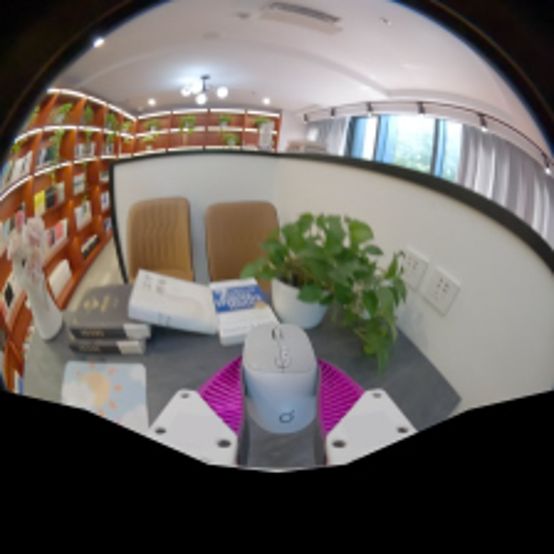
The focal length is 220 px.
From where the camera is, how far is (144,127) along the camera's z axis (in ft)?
9.387

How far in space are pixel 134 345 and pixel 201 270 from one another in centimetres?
116.5

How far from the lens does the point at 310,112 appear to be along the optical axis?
3309mm

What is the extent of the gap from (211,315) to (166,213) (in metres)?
0.915

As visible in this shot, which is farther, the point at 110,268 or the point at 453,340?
the point at 110,268

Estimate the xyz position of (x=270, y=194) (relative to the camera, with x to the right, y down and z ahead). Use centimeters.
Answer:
(-4.6, -56.2, 140.8)

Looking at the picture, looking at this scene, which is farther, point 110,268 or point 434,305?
point 110,268

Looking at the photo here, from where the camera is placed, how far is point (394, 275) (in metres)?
0.422

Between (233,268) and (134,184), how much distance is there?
87.2 centimetres

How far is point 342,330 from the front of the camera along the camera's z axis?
54.1 centimetres

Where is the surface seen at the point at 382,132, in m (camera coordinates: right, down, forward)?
(1.494, -2.058, 2.294)

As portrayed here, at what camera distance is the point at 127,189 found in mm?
1043

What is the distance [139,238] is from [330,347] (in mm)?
1177

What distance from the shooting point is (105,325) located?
35.3 centimetres

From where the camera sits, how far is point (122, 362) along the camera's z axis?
353mm

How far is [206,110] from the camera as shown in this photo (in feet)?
10.388

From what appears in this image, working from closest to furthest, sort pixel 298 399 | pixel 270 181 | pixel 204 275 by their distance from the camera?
pixel 298 399, pixel 270 181, pixel 204 275

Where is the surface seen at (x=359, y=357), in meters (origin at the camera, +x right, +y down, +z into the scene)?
(0.195, 0.192, 0.462)

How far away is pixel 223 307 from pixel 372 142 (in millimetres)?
3339

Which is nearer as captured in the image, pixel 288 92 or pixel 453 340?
pixel 453 340

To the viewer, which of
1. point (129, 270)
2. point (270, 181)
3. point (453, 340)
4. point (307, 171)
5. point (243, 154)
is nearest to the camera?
point (453, 340)

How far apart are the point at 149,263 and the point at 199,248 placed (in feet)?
1.238

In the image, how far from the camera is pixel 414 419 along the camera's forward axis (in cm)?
30.1
